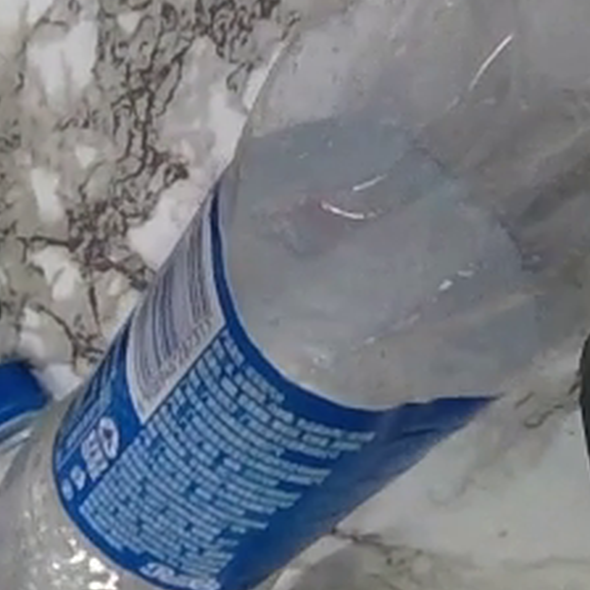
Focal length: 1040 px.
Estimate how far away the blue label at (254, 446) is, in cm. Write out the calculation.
Real span ≈ 4.8 cm
Edge pixels: (113, 341), (343, 513)
Span in pixels = √((343 - 113)² + (513 - 341)²) = 287 px
Distance = focal length × real span / span in pixels = 1040 × 4.8 / 287 = 17.4 cm
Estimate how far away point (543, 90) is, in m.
0.11
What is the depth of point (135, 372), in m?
0.17
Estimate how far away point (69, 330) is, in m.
0.28
